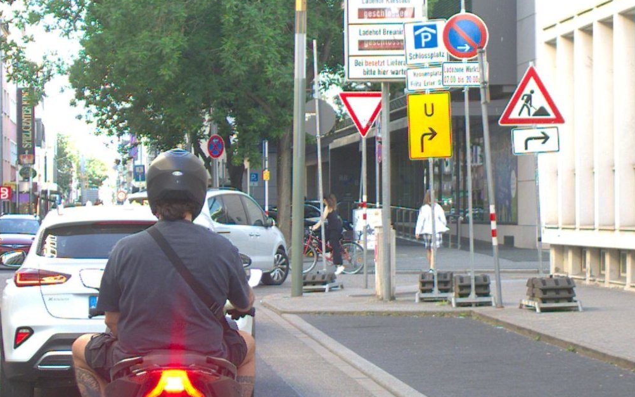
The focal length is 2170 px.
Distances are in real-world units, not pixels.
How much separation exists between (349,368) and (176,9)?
27.5 m

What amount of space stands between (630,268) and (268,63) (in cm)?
2055

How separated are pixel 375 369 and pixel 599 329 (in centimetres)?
379

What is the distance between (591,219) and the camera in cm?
3435

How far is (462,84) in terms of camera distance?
28147 mm

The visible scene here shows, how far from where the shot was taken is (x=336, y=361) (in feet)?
70.4

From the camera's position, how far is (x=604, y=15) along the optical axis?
106ft

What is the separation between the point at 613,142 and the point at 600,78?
97cm

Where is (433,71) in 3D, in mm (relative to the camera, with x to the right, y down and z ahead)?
(1580, -1711, 29695)

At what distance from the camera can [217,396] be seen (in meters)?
8.47

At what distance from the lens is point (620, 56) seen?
3174cm

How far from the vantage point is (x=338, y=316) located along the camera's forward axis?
28439mm

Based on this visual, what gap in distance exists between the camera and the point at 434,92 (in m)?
29.7

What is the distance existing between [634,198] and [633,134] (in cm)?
92

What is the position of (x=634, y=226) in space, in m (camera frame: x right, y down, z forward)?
(4.57, 0.40, 31.63)

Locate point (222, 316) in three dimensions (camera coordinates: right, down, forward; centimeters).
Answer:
(-39, 48, 886)

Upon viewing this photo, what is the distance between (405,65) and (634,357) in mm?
10972

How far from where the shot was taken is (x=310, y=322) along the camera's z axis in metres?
27.5
